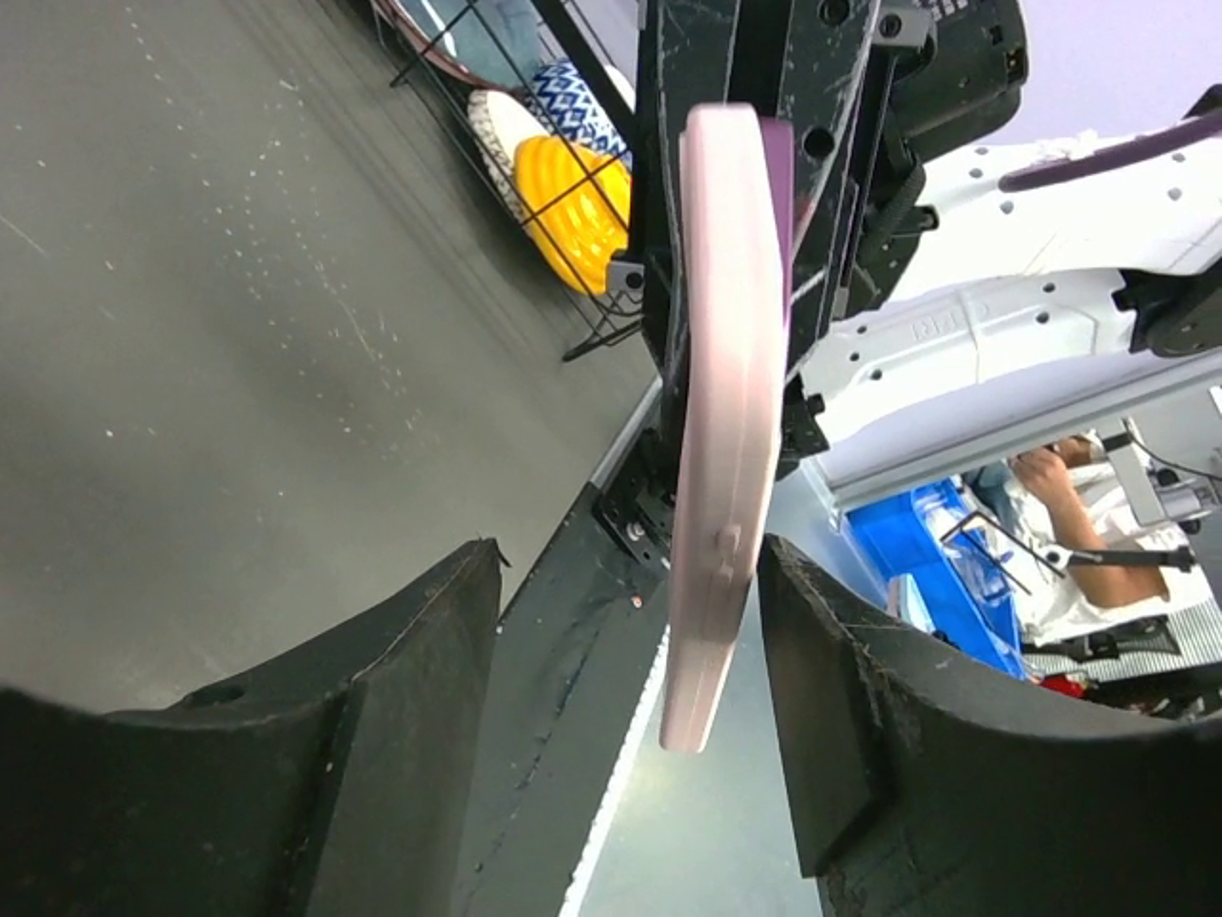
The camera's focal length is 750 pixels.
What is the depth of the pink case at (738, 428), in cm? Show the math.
Real size ≈ 1.4 cm
Edges: (686, 427), (780, 430)
Size in the image = sqrt((780 - 686)^2 + (430 - 427)^2) = 94 px
Distance = focal length * real size / size in the image = 750 * 1.4 / 94 = 11.2 cm
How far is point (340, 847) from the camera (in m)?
0.070
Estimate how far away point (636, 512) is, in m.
0.558
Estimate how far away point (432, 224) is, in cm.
50.3
